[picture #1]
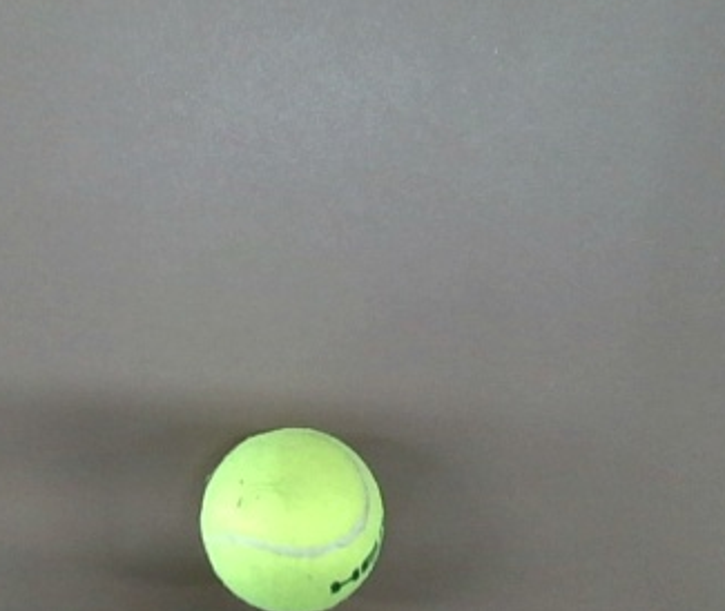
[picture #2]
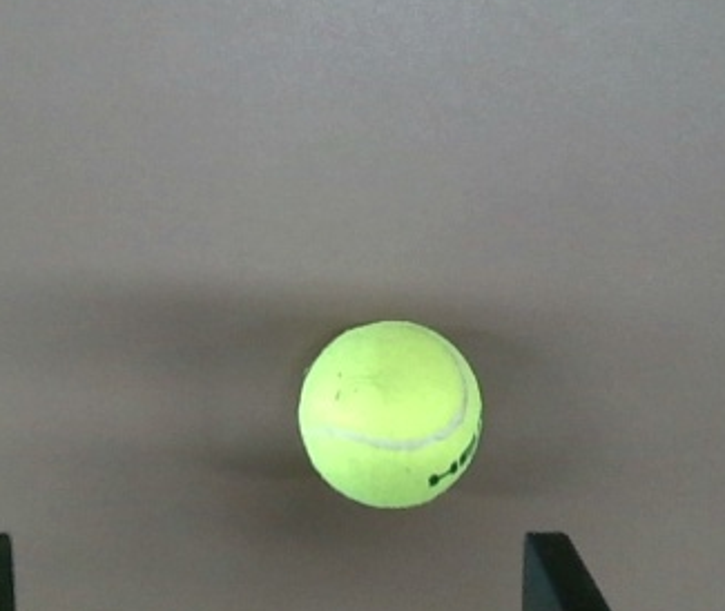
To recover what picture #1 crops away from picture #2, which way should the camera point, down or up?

down

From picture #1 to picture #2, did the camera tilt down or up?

down

